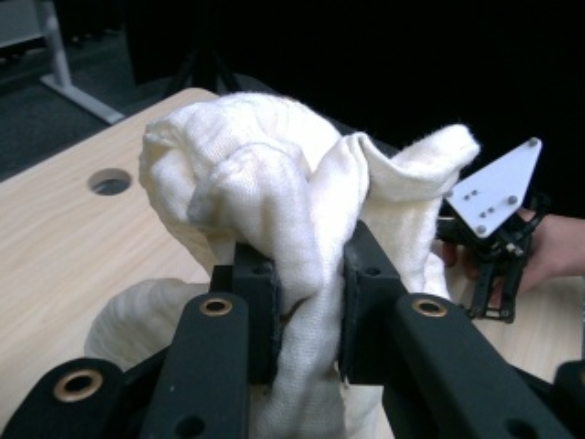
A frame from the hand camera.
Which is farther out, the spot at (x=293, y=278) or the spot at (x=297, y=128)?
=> the spot at (x=297, y=128)
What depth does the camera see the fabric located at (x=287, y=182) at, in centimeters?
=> 8.6 cm
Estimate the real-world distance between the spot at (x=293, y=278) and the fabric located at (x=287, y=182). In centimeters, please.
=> 2.1 cm
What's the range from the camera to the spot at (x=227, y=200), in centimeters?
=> 8.7 cm
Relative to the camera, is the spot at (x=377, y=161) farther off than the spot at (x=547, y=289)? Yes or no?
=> no
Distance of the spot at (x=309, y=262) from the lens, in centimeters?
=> 8.4 cm
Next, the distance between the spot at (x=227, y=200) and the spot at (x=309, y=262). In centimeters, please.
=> 2.2 cm
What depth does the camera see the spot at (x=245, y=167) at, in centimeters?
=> 8.7 cm
